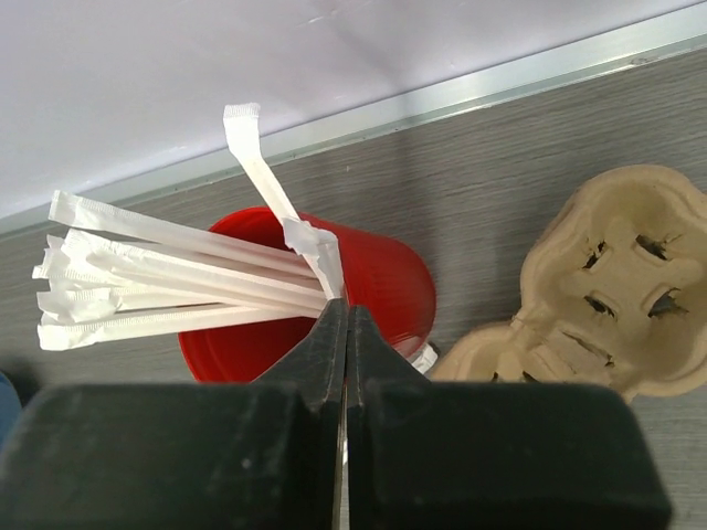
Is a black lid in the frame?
No.

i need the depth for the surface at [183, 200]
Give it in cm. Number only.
43.8

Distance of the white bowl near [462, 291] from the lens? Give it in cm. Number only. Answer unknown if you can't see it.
unknown

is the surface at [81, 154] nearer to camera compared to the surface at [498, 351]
No.

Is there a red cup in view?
Yes.

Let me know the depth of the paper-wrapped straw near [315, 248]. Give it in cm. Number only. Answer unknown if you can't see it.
15.7

